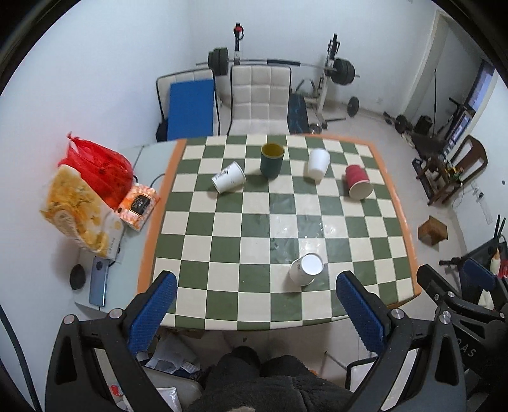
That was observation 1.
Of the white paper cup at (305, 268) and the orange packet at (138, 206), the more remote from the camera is the orange packet.
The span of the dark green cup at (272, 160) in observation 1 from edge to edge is 0.07 meters.
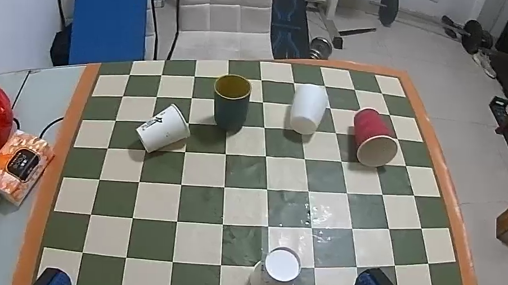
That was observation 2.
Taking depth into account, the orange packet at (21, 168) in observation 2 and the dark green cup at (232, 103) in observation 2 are 0.44 meters apart.
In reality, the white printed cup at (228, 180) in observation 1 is 0.10 meters wide.
